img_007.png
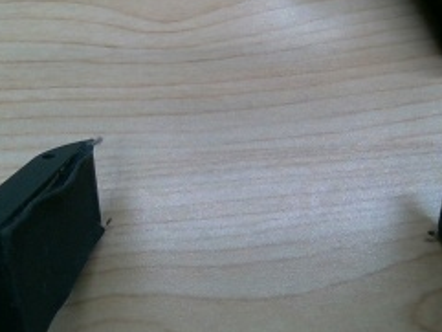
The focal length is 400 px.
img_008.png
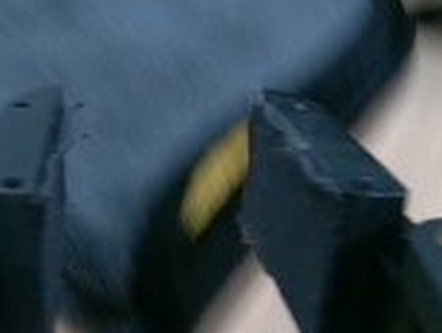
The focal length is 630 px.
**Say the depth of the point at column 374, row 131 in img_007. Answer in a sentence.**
The scene depth at the point at column 374, row 131 in img_007 is 11.0 cm.

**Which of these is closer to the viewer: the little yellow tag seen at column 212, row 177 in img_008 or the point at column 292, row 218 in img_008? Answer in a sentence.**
Out of the little yellow tag seen at column 212, row 177 in img_008 and the point at column 292, row 218 in img_008, closest to the camera is the point at column 292, row 218 in img_008.

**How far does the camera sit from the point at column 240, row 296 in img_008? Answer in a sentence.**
Along the camera's viewing axis, the point at column 240, row 296 in img_008 is 15.8 cm out.

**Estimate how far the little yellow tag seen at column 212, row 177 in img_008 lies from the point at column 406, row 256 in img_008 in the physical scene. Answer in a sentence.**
The direct distance between the point at column 406, row 256 in img_008 and the little yellow tag seen at column 212, row 177 in img_008 works out to 9.0 cm.

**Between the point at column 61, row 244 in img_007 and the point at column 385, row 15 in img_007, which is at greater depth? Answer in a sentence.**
Seen from the camera, of the point at column 61, row 244 in img_007 and the point at column 385, row 15 in img_007 the further one is the point at column 385, row 15 in img_007.

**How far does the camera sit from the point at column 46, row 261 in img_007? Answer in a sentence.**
The distance between the lens and the point at column 46, row 261 in img_007 is 6.9 cm.

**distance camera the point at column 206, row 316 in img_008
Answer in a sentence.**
Along the camera's viewing axis, the point at column 206, row 316 in img_008 is 15.0 cm out.

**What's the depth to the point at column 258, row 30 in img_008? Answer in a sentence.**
In camera coordinates, the point at column 258, row 30 in img_008 has a depth of 20.9 cm.

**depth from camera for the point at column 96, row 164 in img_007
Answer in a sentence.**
Along the camera's viewing axis, the point at column 96, row 164 in img_007 is 10.9 cm out.

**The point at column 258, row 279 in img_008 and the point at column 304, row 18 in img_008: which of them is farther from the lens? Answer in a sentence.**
Looking at the point at column 258, row 279 in img_008 and the point at column 304, row 18 in img_008, the one further back is the point at column 304, row 18 in img_008.

